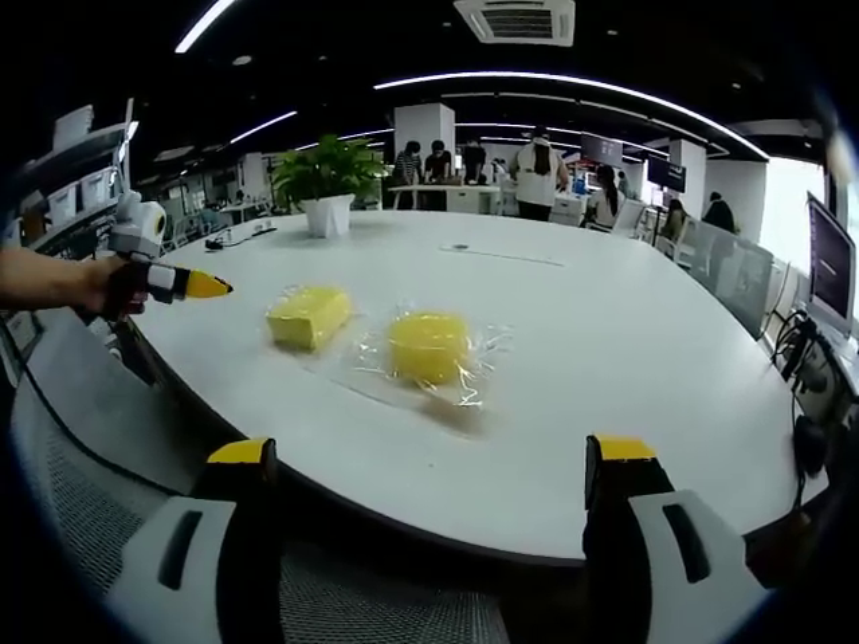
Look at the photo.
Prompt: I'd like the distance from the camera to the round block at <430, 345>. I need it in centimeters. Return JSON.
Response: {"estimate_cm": 25.3}

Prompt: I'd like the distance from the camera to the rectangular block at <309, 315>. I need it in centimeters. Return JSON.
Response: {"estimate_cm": 29.4}

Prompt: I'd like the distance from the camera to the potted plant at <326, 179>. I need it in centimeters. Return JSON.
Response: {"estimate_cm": 71.5}

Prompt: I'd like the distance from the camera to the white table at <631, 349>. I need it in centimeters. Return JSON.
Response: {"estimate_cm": 29.3}

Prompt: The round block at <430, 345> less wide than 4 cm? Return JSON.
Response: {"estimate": false}

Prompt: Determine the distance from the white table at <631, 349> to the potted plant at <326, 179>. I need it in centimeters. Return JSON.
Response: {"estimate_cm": 83.0}

